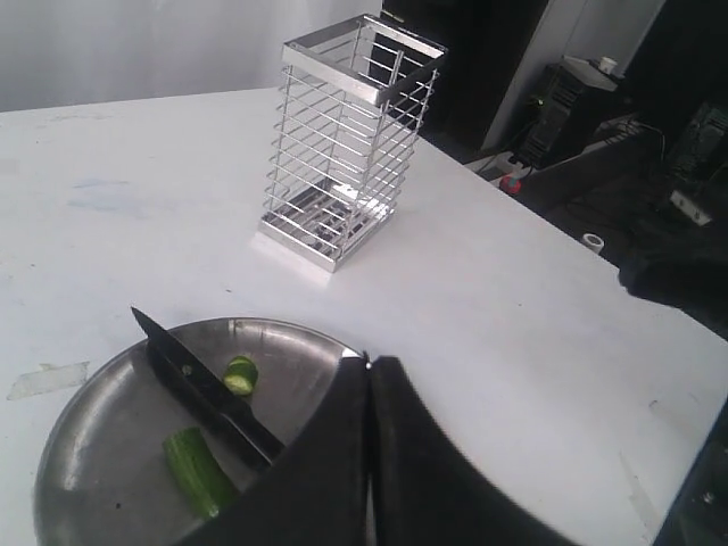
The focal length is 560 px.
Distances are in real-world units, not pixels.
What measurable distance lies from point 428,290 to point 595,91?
2393mm

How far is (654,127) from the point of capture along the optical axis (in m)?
3.436

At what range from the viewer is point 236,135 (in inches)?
31.68

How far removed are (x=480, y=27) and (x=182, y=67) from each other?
6.362ft

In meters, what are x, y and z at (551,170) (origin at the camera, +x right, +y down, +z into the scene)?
(0.979, -0.401, 2.925)

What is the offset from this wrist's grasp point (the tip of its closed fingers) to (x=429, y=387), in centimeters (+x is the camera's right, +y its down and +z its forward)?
(5.8, 9.4, 38.5)

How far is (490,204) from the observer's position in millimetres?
846

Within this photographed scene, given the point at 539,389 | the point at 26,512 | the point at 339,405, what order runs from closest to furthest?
the point at 339,405, the point at 26,512, the point at 539,389

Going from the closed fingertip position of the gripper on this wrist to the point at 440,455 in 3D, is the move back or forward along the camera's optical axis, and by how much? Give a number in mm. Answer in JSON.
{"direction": "back", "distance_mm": 41}

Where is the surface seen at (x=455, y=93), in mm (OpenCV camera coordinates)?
(444, -734, 2690)

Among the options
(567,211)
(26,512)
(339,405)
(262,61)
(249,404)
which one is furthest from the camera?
(567,211)

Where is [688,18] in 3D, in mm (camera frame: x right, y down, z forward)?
(1817, -1274, 3155)

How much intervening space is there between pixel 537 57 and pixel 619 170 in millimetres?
992

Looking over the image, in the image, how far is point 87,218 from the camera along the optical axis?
56.9 centimetres

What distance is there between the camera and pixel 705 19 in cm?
310.6

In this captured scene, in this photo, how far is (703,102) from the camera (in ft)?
10.569

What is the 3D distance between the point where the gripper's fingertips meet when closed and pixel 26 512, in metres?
0.322

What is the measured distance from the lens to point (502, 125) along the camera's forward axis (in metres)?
2.733

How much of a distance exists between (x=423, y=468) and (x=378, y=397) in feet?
0.069

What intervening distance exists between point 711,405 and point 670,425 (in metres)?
0.077

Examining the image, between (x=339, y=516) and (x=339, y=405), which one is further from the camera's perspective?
(x=339, y=405)

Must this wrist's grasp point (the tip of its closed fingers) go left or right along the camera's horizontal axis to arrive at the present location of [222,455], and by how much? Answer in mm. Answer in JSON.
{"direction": "left", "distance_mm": 100}

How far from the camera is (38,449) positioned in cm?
36.8

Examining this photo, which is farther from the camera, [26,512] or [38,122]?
[38,122]

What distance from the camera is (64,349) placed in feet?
1.426

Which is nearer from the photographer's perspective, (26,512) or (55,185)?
(26,512)

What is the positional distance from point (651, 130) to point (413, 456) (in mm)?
3880
